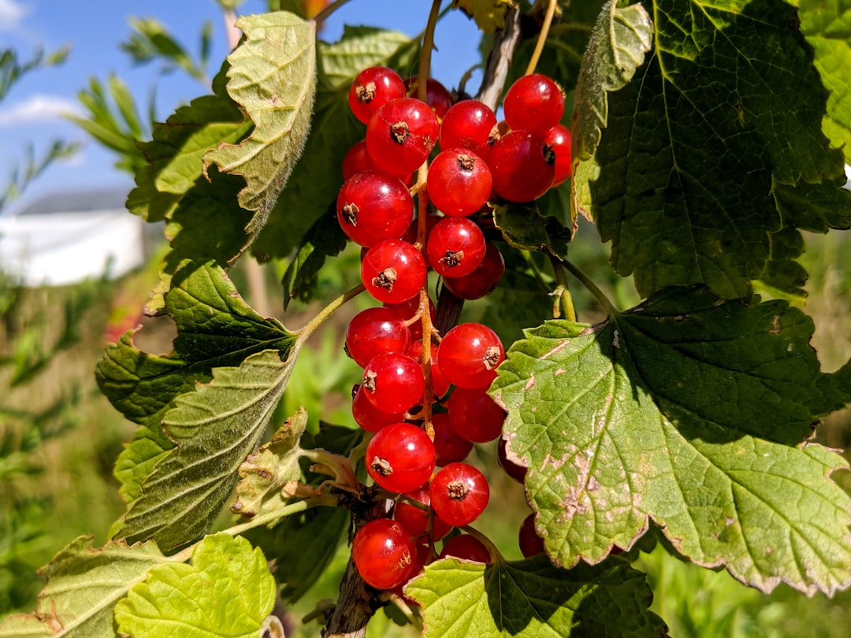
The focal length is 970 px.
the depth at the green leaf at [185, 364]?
About 13.2 centimeters.
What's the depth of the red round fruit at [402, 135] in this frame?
About 12.1 centimeters.
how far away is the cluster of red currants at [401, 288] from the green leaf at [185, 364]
About 3.4 centimeters.
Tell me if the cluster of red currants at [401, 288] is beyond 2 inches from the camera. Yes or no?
Yes.
